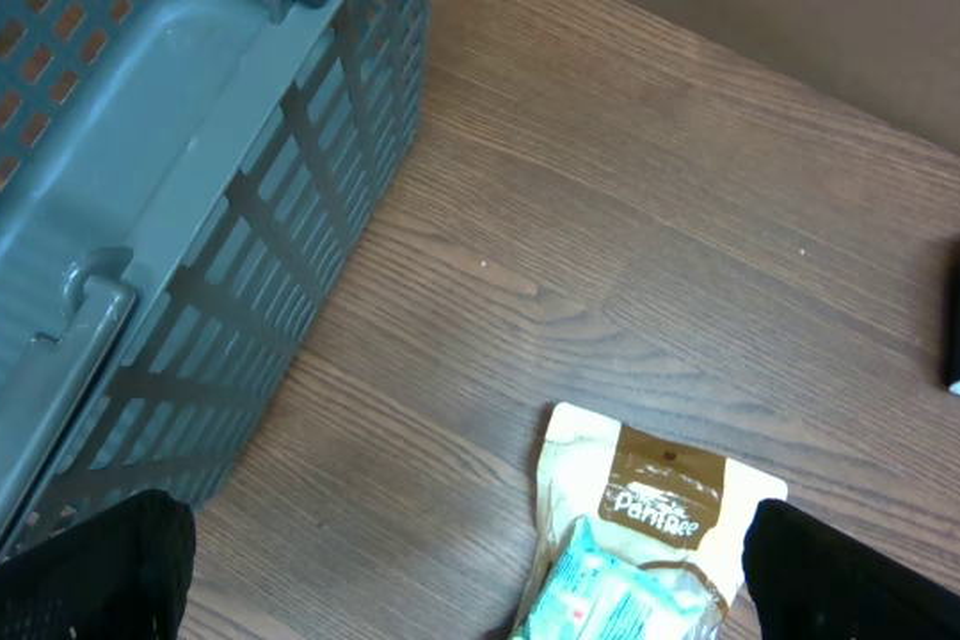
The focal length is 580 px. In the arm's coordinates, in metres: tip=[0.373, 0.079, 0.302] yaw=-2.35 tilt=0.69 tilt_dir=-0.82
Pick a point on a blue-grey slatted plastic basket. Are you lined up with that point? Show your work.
Blue-grey slatted plastic basket: pixel (150, 148)
Spot straight below the gripper: (445, 473)
Error right in the image ≈ -0.223 m
Error up in the image ≈ 0.232 m
Image right, in the arm's axes = (cos(yaw), sin(yaw)) = (cos(-2.35), sin(-2.35)) = (-0.703, -0.711)
Image up, in the arm's axes = (-sin(yaw), cos(yaw)) = (0.711, -0.703)
Move = error right * image right + error up * image up = -0.223 * (-0.703, -0.711) + 0.232 * (0.711, -0.703) = (0.322, -0.005) m
New position = tip + move = (0.373, 0.079) + (0.322, -0.005) = (0.695, 0.074) m
Length of the move = sqrt(0.322^2 + (-0.005)^2) = 0.322 m
Lined up (within 0.02 m)? 0.322 >= 0.02, so no
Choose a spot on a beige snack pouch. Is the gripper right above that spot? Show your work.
Beige snack pouch: pixel (664, 496)
Spot straight below the gripper: (445, 473)
Error right in the image ≈ 0.134 m
Error up in the image ≈ -0.012 m
Image right, in the arm's axes = (cos(yaw), sin(yaw)) = (cos(-2.35), sin(-2.35)) = (-0.703, -0.711)
Image up, in the arm's axes = (-sin(yaw), cos(yaw)) = (0.711, -0.703)
Move = error right * image right + error up * image up = 0.134 * (-0.703, -0.711) + (-0.012) * (0.711, -0.703) = (-0.103, -0.087) m
New position = tip + move = (0.373, 0.079) + (-0.103, -0.087) = (0.270, -0.008) m
Length of the move = sqrt((-0.103)^2 + (-0.087)^2) = 0.135 m
Lined up (within 0.02 m)? 0.135 >= 0.02, so no
